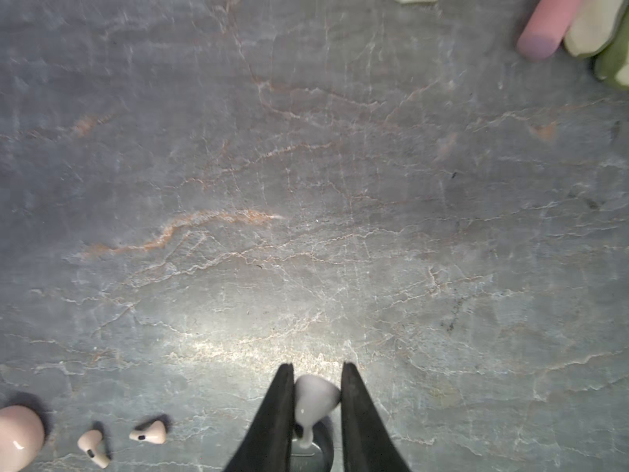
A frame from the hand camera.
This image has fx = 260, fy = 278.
depth order the white earbud at (315, 397) vs the pink puck at (8, 437) - farther = the pink puck
depth order the point at (13, 399) vs the point at (589, 32) - farther = the point at (13, 399)
distance from camera to the point at (31, 274) = 0.232 m
depth at the point at (68, 192) = 0.228 m
